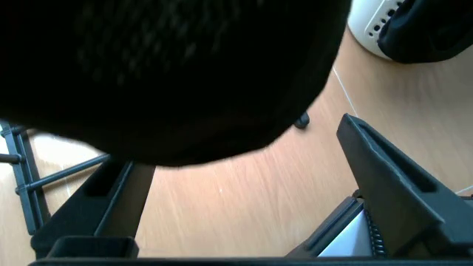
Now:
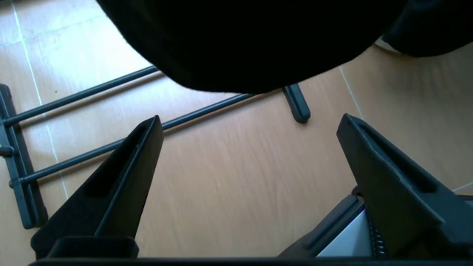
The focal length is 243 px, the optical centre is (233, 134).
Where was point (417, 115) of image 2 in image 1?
[415, 120]
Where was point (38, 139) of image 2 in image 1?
[43, 146]
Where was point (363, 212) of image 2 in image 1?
[362, 212]
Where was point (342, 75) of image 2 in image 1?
[339, 81]
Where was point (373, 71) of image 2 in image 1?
[370, 77]
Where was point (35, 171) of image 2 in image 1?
[41, 178]
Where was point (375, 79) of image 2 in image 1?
[372, 85]
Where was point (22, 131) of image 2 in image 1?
[29, 138]
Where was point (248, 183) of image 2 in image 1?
[249, 188]
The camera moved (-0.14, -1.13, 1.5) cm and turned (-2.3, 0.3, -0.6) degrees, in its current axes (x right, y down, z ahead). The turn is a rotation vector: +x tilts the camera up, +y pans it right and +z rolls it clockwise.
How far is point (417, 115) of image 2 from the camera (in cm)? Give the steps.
Same point in image 1: (415, 120)
Lens distortion: small
Corrected for the turn = (415, 120) rotated by (2.3, -0.3, 0.6) degrees = (414, 112)
Disparity in x = 414 - 417 = -3 px, too small to triangulate
Estimated depth: about 68.7 cm
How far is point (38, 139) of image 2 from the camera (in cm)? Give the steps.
Same point in image 1: (43, 146)
Lens distortion: small
Corrected for the turn = (43, 146) rotated by (2.3, -0.3, 0.6) degrees = (41, 134)
Disparity in y = 134 - 139 = -5 px, too small to triangulate
Estimated depth: about 64.9 cm
